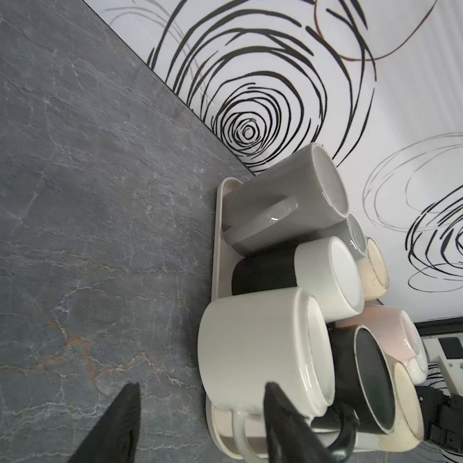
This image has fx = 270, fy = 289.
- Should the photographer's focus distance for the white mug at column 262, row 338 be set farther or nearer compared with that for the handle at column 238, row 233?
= nearer
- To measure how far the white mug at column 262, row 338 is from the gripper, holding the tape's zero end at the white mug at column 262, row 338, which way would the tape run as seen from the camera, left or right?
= left
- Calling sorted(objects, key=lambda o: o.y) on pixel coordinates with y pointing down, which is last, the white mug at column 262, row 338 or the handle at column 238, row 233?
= the white mug
